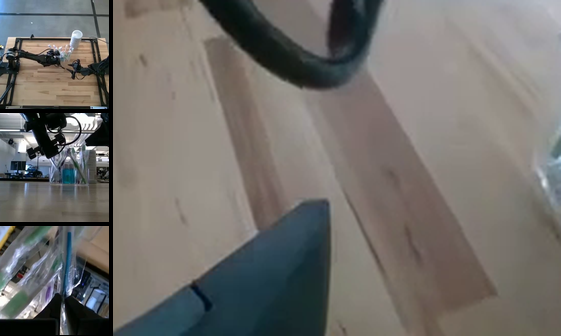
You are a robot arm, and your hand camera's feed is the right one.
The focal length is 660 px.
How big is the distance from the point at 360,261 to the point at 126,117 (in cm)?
15.9

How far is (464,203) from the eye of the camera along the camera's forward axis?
0.32m

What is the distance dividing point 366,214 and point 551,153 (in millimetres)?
104

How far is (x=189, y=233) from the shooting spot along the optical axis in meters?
0.31

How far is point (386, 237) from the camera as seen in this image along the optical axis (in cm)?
30.2

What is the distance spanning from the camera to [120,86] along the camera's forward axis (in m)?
0.39

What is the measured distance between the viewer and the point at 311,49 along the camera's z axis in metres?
0.40

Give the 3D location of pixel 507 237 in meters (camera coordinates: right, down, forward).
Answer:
(0.078, 0.031, 0.299)

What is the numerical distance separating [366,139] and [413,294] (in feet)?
0.32

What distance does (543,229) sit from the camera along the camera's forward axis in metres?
0.30

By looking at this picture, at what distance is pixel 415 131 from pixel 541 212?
81mm

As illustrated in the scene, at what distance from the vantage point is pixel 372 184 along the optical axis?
326 millimetres

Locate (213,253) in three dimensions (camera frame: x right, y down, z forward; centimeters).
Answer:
(-5.3, 3.7, 30.0)

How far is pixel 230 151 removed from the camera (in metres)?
0.34

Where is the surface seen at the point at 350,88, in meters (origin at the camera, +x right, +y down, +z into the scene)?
(0.008, -0.046, 0.378)

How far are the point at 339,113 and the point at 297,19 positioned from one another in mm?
98

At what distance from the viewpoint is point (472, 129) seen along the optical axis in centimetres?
35.1
